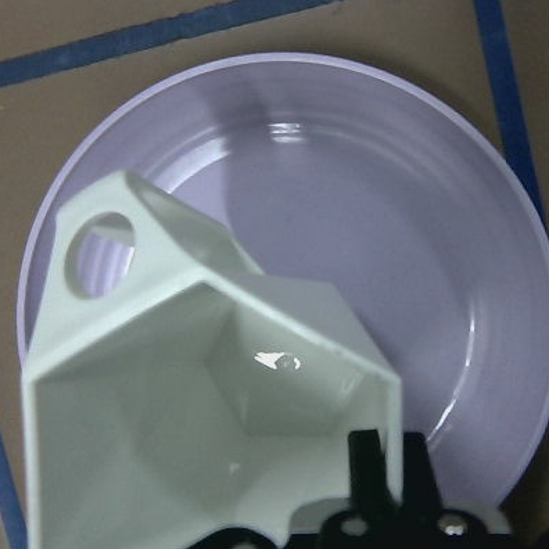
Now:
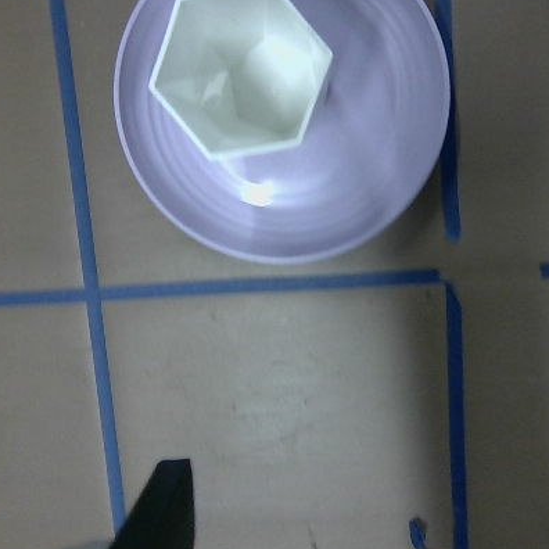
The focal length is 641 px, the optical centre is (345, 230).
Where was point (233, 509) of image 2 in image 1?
out of view
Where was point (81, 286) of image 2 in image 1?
out of view
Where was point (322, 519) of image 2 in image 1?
out of view
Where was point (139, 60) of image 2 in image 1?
hidden
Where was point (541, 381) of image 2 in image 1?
out of view
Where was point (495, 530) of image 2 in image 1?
out of view
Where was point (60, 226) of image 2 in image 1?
out of view
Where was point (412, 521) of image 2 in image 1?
out of view
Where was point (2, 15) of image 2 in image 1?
out of view
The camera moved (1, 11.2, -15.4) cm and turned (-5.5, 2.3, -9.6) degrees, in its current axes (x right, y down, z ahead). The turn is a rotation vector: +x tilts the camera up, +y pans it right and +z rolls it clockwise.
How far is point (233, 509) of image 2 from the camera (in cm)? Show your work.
Same point in image 1: out of view, so can't triangulate
Estimated depth ≈ 47.0 cm
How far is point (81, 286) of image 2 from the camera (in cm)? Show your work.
Same point in image 1: out of view, so can't triangulate
Estimated depth ≈ 44.5 cm
